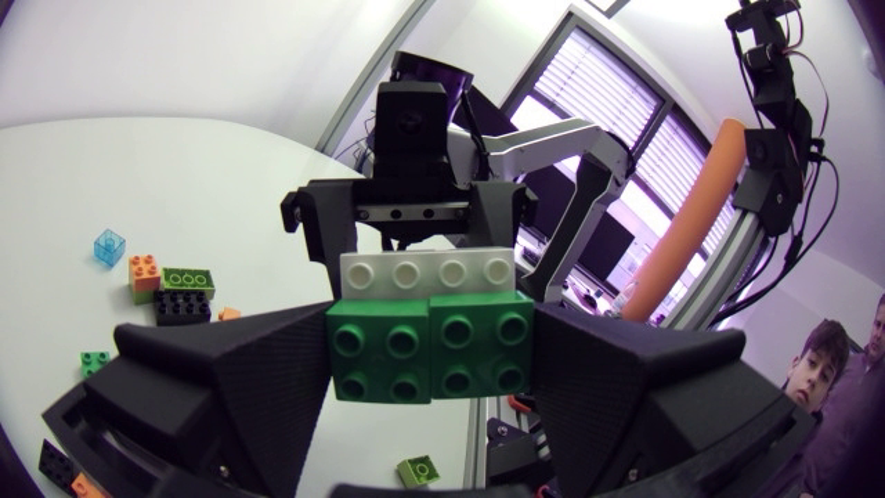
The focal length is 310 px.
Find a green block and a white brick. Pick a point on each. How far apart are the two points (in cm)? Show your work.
Green block: at (439, 345), depth ≈ 9.7 cm
White brick: at (432, 271), depth ≈ 11.3 cm
Offset in the image plane ≈ 2.2 cm
Depth offset = 11.3 - 9.7 = 1.6 cm
Total distance = √(offset in the image plane² + depth offset²) = √(2.2² + 1.6²) = 2.7 cm
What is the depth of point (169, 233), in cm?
31.4
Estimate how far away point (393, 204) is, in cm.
18.8
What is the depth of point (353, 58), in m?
1.184
